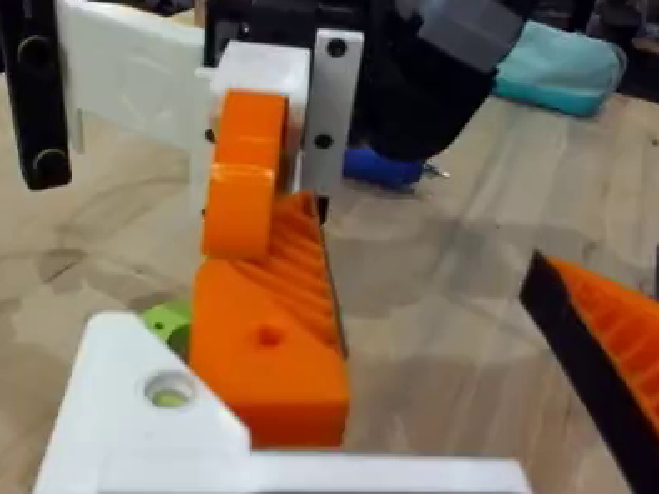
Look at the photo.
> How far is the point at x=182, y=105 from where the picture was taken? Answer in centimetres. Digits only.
28
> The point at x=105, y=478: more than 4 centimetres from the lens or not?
Yes
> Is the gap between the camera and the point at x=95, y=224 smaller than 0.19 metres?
No
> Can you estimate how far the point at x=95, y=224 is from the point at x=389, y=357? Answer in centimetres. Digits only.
25
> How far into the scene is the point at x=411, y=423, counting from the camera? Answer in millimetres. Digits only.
363
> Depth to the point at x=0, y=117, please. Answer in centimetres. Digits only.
58
